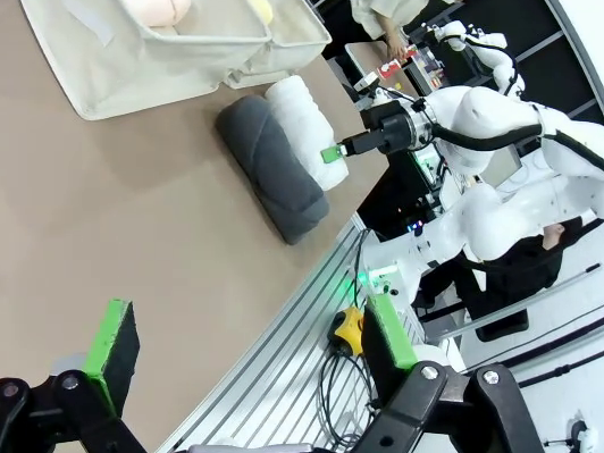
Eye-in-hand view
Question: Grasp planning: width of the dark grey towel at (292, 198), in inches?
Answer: 2.8 in

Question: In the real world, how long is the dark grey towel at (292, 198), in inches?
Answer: 8.2 in

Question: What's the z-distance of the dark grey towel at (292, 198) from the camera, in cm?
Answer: 56.4 cm

